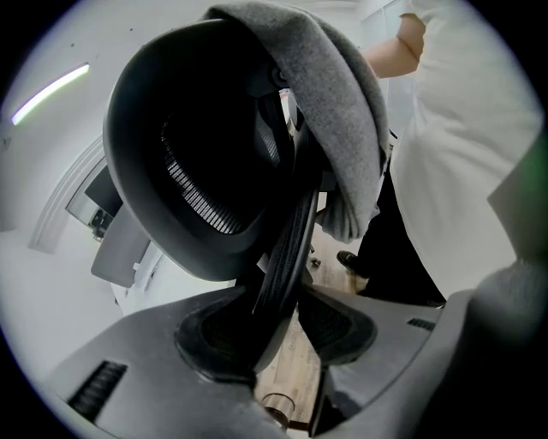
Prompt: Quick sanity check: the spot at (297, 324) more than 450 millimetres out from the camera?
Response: yep

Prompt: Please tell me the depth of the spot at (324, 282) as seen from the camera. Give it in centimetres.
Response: approx. 103.8 centimetres

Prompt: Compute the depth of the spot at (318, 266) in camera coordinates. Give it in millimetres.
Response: approx. 1154 millimetres

